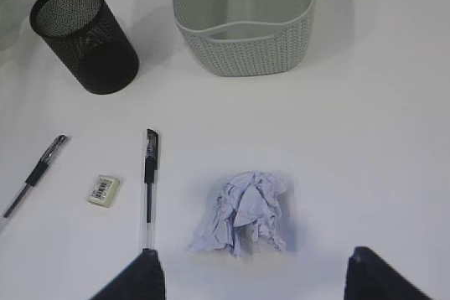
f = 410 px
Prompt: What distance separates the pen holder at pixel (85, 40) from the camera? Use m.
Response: The pen holder at pixel (85, 40) sits about 0.439 m away.

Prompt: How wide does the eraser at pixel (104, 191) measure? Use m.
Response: I'd estimate 0.027 m.

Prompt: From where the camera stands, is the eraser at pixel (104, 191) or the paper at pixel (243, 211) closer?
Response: Going with the paper.

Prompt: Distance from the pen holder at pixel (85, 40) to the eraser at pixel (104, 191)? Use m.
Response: Around 0.161 m, point to point.

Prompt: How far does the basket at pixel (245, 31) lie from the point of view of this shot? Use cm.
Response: Somewhere near 41.1 cm.

